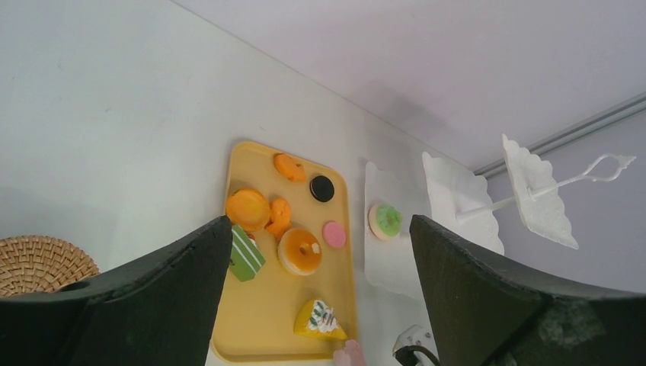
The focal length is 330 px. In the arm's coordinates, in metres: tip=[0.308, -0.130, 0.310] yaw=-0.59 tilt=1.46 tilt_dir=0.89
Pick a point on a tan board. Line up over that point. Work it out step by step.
Tan board: pixel (261, 303)
Spot straight below the gripper: (158, 316)
Error right in the image ~ 0.120 m
Error up in the image ~ 0.027 m
Image right, in the arm's axes = (cos(yaw), sin(yaw)) = (cos(-0.59), sin(-0.59)) = (0.831, -0.556)
Image up, in the arm's axes = (-sin(yaw), cos(yaw)) = (0.556, 0.831)
Move = error right * image right + error up * image up = 0.120 * (0.831, -0.556) + 0.027 * (0.556, 0.831) = (0.115, -0.044) m
Goal = tip + move = (0.308, -0.130) + (0.115, -0.044) = (0.423, -0.174) m
Length of the move = sqrt(0.115**2 + (-0.044)**2) = 0.123 m
Already lined up (within 0.02 m)? 0.123 >= 0.02, so no
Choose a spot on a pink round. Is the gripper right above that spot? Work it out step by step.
Pink round: pixel (333, 229)
Spot straight below the gripper: (158, 316)
Error right in the image ~ 0.236 m
Error up in the image ~ 0.159 m
Image right, in the arm's axes = (cos(yaw), sin(yaw)) = (cos(-0.59), sin(-0.59)) = (0.831, -0.556)
Image up, in the arm's axes = (-sin(yaw), cos(yaw)) = (0.556, 0.831)
Move = error right * image right + error up * image up = 0.236 * (0.831, -0.556) + 0.159 * (0.556, 0.831) = (0.285, 0.001) m
Goal = tip + move = (0.308, -0.130) + (0.285, 0.001) = (0.593, -0.129) m
Length of the move = sqrt(0.285**2 + 0.001**2) = 0.285 m
Lined up (within 0.02 m)? 0.285 >= 0.02, so no
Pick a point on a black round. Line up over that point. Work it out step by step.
Black round: pixel (321, 187)
Spot straight below the gripper: (158, 316)
Error right in the image ~ 0.208 m
Error up in the image ~ 0.229 m
Image right, in the arm's axes = (cos(yaw), sin(yaw)) = (cos(-0.59), sin(-0.59)) = (0.831, -0.556)
Image up, in the arm's axes = (-sin(yaw), cos(yaw)) = (0.556, 0.831)
Move = error right * image right + error up * image up = 0.208 * (0.831, -0.556) + 0.229 * (0.556, 0.831) = (0.300, 0.075) m
Goal = tip + move = (0.308, -0.130) + (0.300, 0.075) = (0.608, -0.055) m
Length of the move = sqrt(0.300**2 + 0.075**2) = 0.309 m
Already lined up (within 0.02 m)? 0.309 >= 0.02, so no
